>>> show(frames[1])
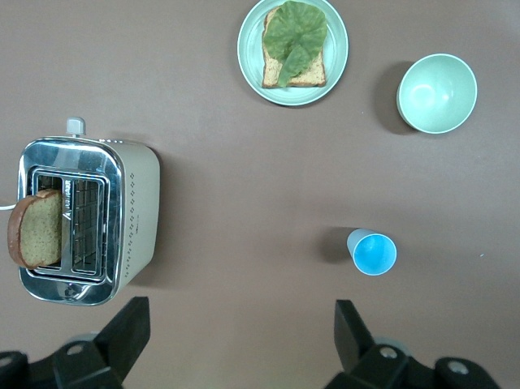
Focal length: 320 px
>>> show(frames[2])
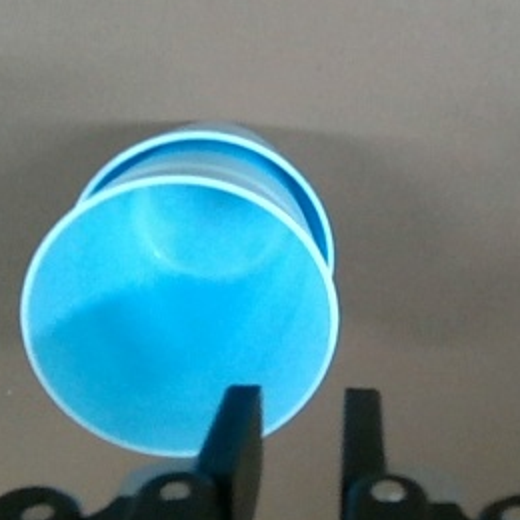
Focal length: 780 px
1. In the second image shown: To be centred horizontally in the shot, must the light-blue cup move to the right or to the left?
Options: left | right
right
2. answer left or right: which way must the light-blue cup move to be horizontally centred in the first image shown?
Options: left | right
left
